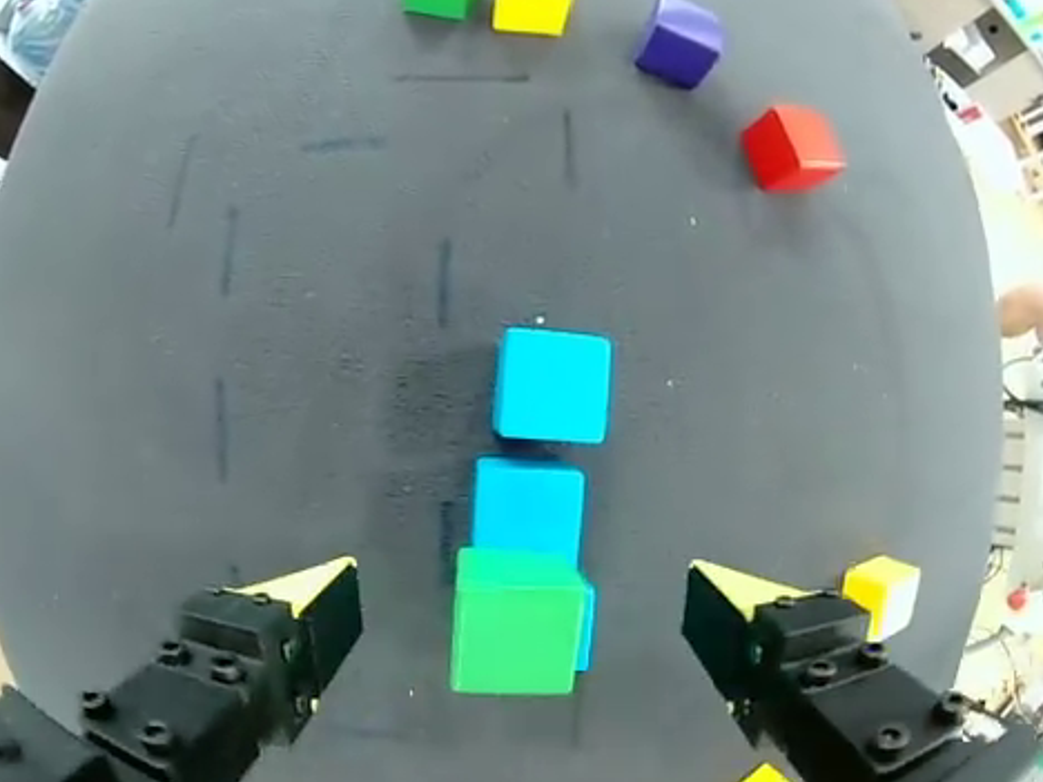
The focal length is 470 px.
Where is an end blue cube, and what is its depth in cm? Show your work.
Position in the image: (529, 509)
Opposite edges: (473, 503), (583, 516)
Size in pixels = √((583 - 473)² + (516 - 503)²) = 111 px
Actual size ≈ 3.1 cm
Distance from the camera = focal length × actual size / size in pixels = 470 × 3.1 / 111 = 13.1 cm
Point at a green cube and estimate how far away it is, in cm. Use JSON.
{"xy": [520, 618], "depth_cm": 9.9}
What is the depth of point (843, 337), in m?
0.18
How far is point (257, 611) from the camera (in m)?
0.07
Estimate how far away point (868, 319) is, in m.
0.18
